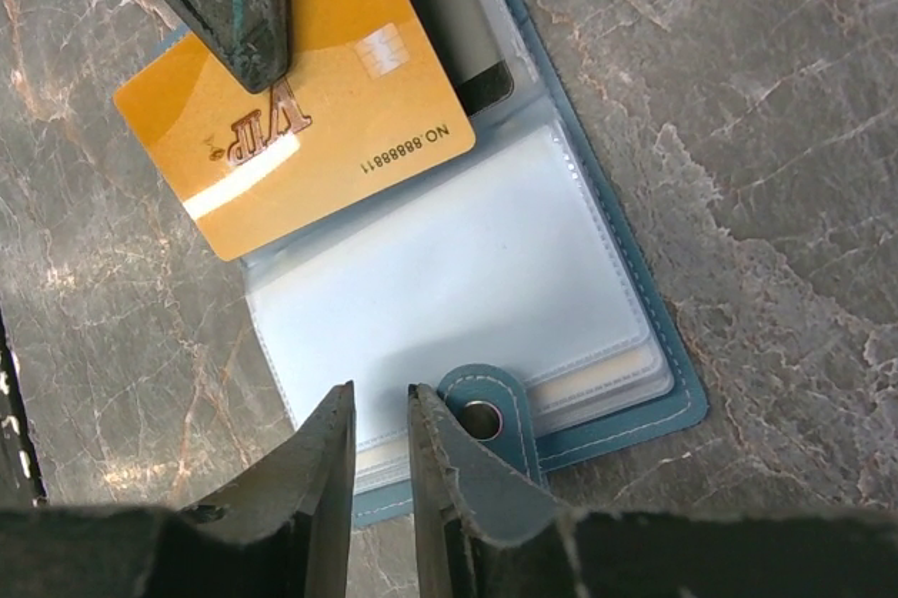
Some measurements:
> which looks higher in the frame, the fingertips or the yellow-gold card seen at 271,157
the yellow-gold card seen at 271,157
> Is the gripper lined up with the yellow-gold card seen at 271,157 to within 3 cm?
no
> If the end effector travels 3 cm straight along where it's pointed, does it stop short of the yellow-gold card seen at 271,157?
yes
